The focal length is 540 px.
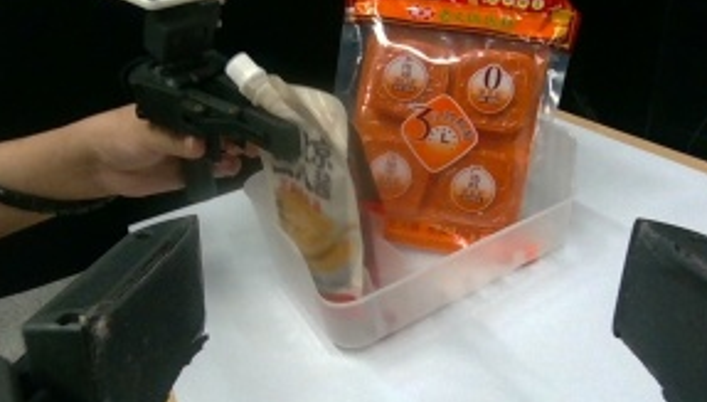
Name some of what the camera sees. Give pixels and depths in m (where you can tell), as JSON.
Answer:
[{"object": "spouted pouch", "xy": [316, 208], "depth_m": 0.325}, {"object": "orange snack bag", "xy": [452, 77], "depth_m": 0.429}, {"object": "clear plastic bin", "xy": [476, 257]}]

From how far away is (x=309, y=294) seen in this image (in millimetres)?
370

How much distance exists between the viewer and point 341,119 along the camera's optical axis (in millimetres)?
301

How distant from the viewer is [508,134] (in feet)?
1.399

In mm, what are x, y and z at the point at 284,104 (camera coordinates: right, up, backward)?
(-41, 57, -322)

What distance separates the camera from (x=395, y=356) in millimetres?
361

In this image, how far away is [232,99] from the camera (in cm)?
36.9

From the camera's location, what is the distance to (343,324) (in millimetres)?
351

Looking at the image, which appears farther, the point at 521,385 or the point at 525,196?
the point at 525,196

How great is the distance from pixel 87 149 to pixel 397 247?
0.257m

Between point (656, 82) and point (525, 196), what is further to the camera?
point (656, 82)

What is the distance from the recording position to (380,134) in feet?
1.451

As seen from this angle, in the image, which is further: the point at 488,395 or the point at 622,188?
the point at 622,188

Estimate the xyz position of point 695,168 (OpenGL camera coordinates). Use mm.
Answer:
(339, 32, -526)

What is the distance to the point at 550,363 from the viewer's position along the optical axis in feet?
1.099

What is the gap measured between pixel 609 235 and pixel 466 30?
20.4cm

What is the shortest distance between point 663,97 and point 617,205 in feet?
3.983

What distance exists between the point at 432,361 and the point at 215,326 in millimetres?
172
